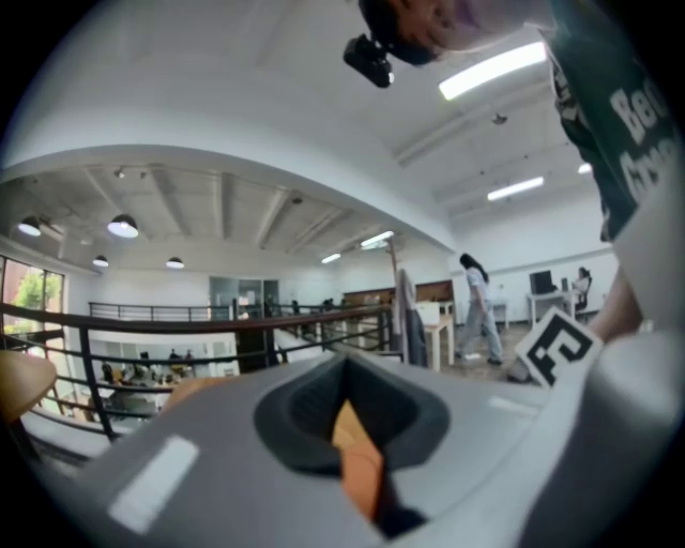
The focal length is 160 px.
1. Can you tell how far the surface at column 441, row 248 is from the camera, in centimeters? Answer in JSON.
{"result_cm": 351.7}
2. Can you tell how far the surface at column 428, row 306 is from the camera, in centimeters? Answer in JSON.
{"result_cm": 170.5}
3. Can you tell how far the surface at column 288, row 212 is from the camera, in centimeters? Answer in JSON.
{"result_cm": 405.2}
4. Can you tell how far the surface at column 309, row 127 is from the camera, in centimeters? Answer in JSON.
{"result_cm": 136.8}
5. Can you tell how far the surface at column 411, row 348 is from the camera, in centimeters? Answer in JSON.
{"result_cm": 127.5}
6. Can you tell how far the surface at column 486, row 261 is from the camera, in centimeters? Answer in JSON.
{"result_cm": 347.0}
